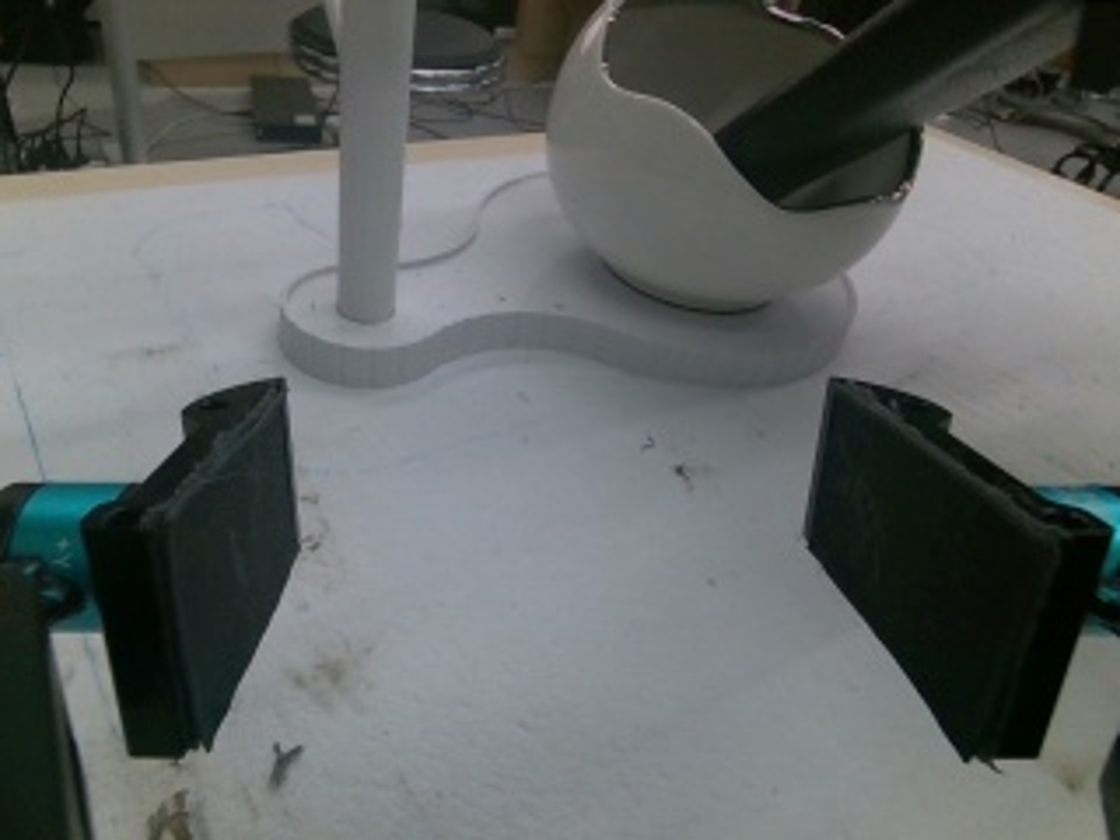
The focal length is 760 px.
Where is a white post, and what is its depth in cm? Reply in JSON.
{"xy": [376, 43], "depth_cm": 20.8}
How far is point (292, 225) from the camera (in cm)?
33.8
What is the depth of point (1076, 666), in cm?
20.5
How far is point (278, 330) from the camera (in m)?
0.273
